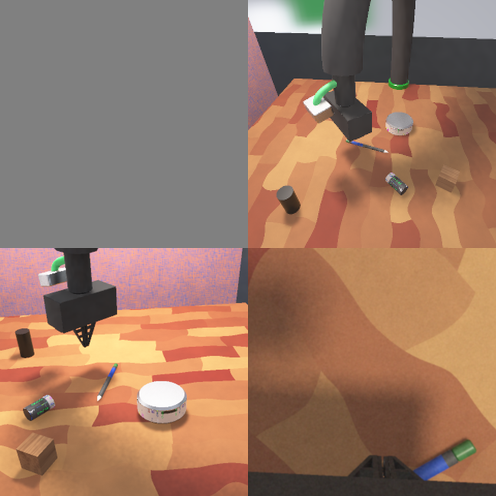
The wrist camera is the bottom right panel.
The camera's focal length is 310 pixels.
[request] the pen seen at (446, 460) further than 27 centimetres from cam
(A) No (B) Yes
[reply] A
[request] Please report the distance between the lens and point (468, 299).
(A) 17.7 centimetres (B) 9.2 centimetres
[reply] A
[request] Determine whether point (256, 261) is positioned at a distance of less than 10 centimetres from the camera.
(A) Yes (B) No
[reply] B
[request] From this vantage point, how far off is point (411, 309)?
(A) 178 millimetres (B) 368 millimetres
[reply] A
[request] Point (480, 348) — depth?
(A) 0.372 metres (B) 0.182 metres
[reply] B
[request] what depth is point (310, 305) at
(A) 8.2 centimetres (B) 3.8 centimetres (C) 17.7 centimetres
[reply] C
